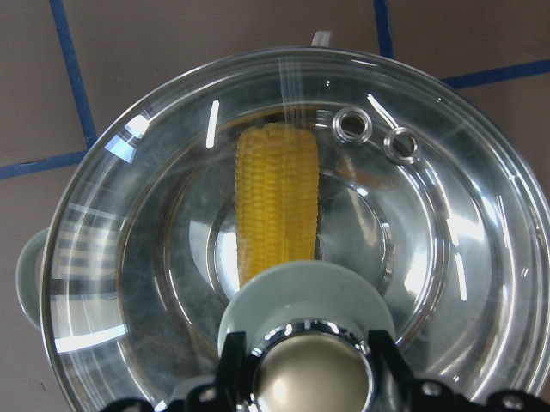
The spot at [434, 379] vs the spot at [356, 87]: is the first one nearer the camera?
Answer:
yep
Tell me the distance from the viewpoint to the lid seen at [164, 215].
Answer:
23.7 cm
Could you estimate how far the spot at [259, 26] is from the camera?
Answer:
29.9 cm
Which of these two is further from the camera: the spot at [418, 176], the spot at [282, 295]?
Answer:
the spot at [418, 176]
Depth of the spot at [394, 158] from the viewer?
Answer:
22.6 cm
